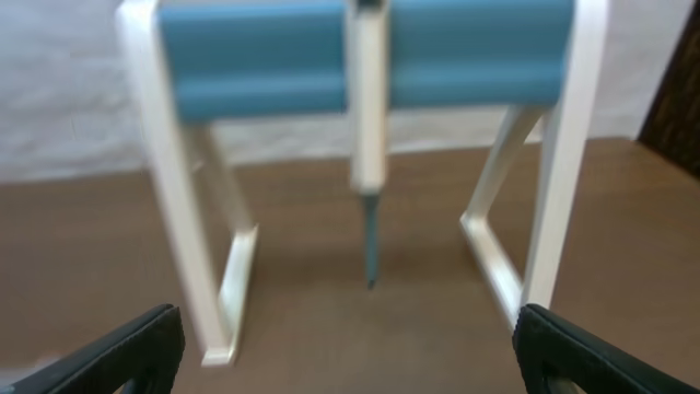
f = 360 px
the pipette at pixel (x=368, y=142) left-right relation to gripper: right
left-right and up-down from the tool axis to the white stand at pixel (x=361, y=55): 0.5 cm right, 4.8 cm up
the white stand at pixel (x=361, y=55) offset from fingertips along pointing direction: 15.7 cm
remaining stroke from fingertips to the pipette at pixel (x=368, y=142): 14.5 cm
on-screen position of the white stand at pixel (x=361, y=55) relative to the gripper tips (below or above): above
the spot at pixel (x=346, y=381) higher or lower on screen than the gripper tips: lower
